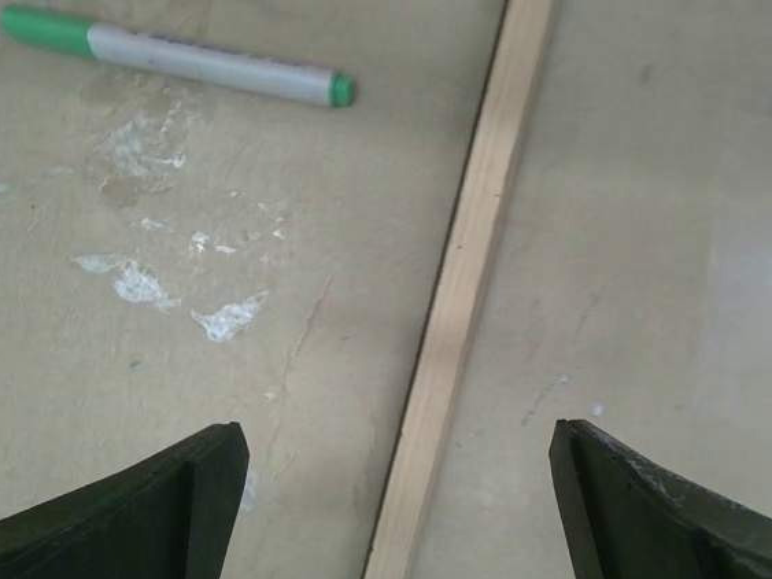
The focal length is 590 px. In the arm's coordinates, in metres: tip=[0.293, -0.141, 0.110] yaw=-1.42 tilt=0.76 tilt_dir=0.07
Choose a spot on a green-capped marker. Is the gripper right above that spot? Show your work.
Green-capped marker: pixel (65, 33)
Where the gripper would land: (391, 379)
Offset right in the picture ≈ -0.116 m
Offset up in the picture ≈ 0.126 m
Picture right, in the arm's axes = (cos(yaw), sin(yaw)) = (cos(-1.42), sin(-1.42)) = (0.150, -0.989)
Picture up, in the arm's axes = (-sin(yaw), cos(yaw)) = (0.989, 0.150)
Move = offset right · picture right + offset up · picture up = -0.116 · (0.150, -0.989) + 0.126 · (0.989, 0.150) = (0.107, 0.134) m
Goal = tip + move = (0.293, -0.141) + (0.107, 0.134) = (0.400, -0.007) m
Distance to move = √(0.107² + 0.134²) = 0.171 m
Lined up (within 0.02 m)? 0.171 ≥ 0.02, so no
